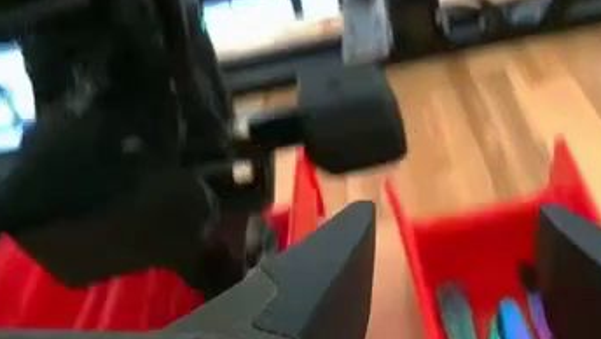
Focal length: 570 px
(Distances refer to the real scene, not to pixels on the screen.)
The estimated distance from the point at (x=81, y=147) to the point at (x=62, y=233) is 1.2 in.
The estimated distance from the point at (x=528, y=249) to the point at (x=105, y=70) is 10.5 in.
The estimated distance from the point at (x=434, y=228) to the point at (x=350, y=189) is 5.3 in.
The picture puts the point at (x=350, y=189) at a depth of 18.5 in.
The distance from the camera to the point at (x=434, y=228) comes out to 13.5 in.
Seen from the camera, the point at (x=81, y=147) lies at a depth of 7.1 in.
